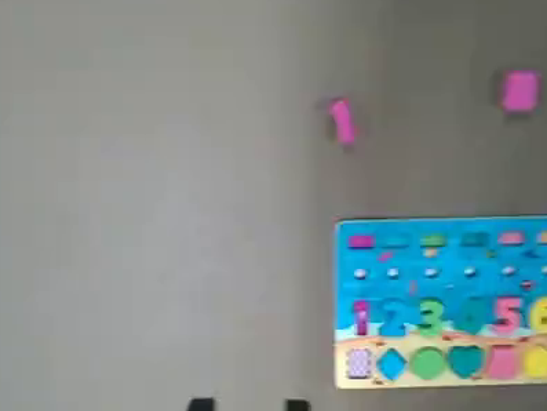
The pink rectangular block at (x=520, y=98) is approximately 33 millimeters in width.
